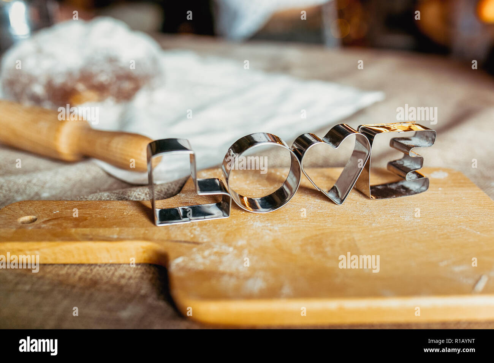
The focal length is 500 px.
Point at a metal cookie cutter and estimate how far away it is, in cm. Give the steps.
Position in the image: (199, 188)
Opposite edges: (154, 141), (208, 220)
Span in the image = √((208 - 154)² + (220 - 141)²) = 96 px
True span ≈ 6.2 cm
Distance = focal length · true span / span in the image = 500 · 6.2 / 96 = 32.3 cm
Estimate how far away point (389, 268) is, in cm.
28.6
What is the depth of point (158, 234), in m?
0.309
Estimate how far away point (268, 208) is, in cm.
33.3
